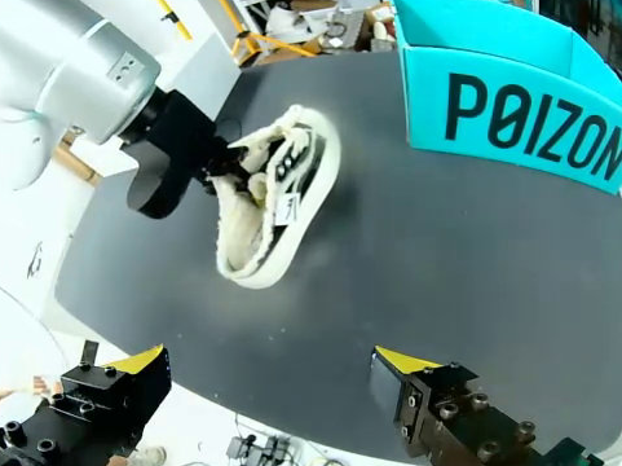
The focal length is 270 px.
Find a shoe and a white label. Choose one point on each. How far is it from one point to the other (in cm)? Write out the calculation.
Shoe: at (291, 157), depth: about 28.0 cm
White label: at (289, 201), depth: about 27.8 cm
Gap in the image plane: about 4.9 cm
Depth gap = 28.0 - 27.8 = 0.2 cm
Distance = sqrt(gap in the image plane^2 + depth gap^2) = sqrt(4.9^2 + 0.2^2) = 4.9 cm
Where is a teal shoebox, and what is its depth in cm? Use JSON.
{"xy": [467, 62], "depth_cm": 16.5}
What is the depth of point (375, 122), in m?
0.357
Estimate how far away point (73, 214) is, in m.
1.188
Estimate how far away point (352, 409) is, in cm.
23.4
